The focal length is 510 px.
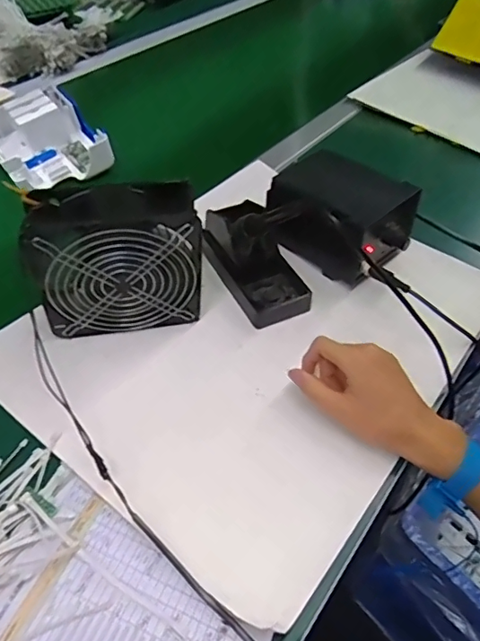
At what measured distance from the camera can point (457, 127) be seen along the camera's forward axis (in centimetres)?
86.8

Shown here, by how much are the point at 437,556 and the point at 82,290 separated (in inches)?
18.37

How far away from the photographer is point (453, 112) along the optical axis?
0.854 meters

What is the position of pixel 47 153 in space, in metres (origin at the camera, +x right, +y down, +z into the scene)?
(-0.268, -0.231, 0.708)

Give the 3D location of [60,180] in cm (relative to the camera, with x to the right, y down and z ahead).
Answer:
(-24.2, -18.9, 68.9)

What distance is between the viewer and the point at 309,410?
0.482 meters

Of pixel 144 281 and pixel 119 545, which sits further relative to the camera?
pixel 144 281

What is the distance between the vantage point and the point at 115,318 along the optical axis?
50.8cm

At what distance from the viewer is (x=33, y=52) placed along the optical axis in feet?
2.813

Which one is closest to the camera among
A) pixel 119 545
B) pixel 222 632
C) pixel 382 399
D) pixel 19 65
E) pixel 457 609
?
pixel 222 632

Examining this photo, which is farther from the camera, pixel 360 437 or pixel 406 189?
pixel 406 189

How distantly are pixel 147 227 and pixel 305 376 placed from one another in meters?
0.194

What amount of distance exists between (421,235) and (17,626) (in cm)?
56.5

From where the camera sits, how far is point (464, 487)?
42.9 centimetres

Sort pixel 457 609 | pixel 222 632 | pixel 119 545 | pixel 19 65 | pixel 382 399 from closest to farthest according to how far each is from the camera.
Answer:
pixel 222 632
pixel 119 545
pixel 382 399
pixel 457 609
pixel 19 65

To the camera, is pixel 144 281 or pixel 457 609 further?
pixel 457 609

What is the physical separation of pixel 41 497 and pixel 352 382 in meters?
0.273

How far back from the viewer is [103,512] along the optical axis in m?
0.418

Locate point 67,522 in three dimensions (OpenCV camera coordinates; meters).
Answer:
(-0.134, 0.157, 0.402)

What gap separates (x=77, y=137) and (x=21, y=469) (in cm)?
50.0

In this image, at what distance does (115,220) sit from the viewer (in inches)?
17.16

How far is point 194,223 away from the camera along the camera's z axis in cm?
44.3

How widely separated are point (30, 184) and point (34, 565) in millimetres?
458
